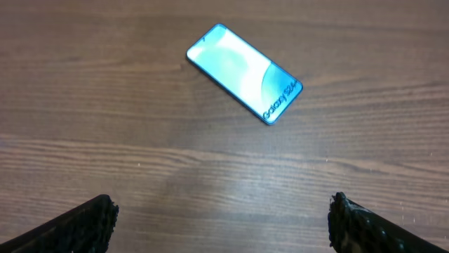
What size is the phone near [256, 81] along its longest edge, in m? 0.158
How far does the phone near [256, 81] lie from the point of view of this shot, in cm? 31.1
